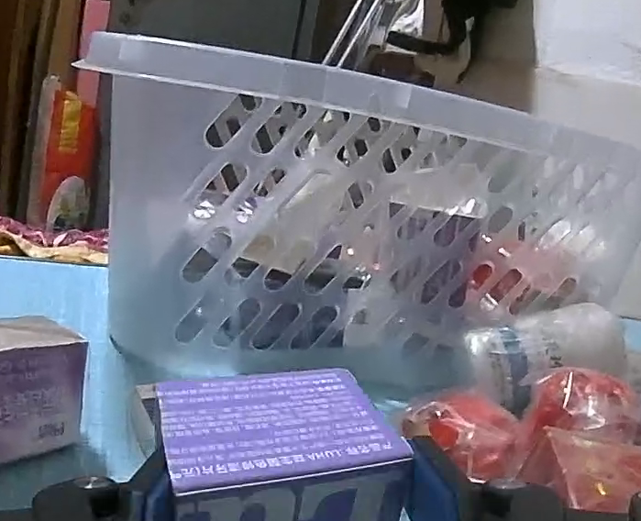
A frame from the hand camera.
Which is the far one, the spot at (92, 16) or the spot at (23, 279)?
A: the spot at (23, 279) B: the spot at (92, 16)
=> B
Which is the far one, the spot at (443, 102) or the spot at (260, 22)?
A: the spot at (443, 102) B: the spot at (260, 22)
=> B
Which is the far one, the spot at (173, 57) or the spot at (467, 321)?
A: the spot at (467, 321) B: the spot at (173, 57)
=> A
